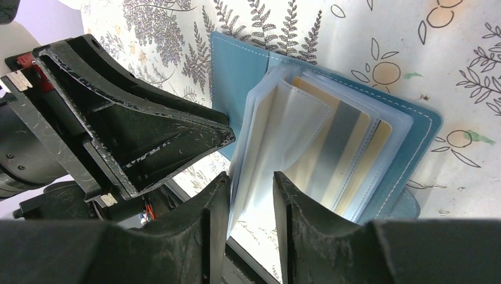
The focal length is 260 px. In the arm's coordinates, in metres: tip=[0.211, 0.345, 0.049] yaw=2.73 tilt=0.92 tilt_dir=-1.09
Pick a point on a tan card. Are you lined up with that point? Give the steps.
Tan card: at (371, 151)
Spot straight below the gripper: (251, 176)
Error right in the picture: about 0.052 m
Error up in the picture: about 0.021 m
Picture right, in the arm's axes = (cos(yaw), sin(yaw)) = (cos(2.73), sin(2.73)) = (-0.916, 0.400)
Picture up, in the arm's axes = (-sin(yaw), cos(yaw)) = (-0.400, -0.916)
Move = error right * picture right + error up * picture up = 0.052 * (-0.916, 0.400) + 0.021 * (-0.400, -0.916) = (-0.056, 0.002) m
Target = tip + move = (0.211, 0.345) + (-0.056, 0.002) = (0.155, 0.347) m
Distance to move = sqrt((-0.056)^2 + 0.002^2) = 0.056 m
Lined up (within 0.02 m)? 0.056 >= 0.02, so no
